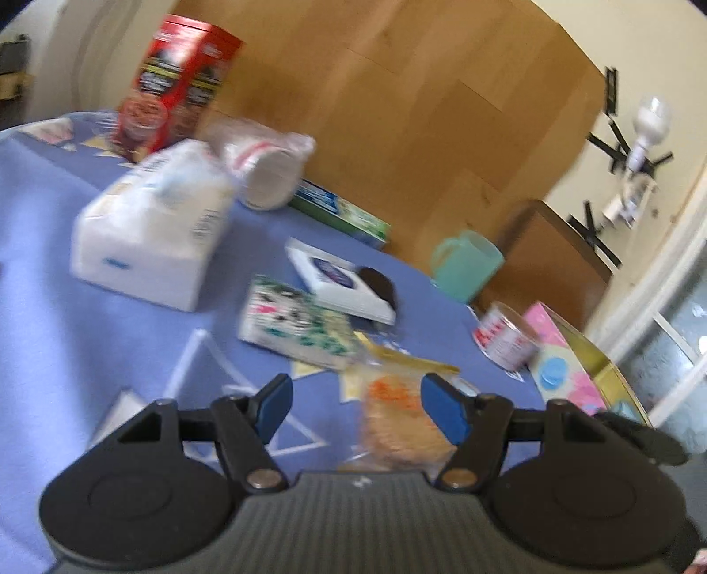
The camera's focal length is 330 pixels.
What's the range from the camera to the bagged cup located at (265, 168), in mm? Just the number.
343
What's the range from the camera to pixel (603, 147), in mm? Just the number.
459
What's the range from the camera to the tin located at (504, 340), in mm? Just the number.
371
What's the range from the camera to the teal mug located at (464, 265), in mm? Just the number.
486
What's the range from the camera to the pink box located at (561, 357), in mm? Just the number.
374
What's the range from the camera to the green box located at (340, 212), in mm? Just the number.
464
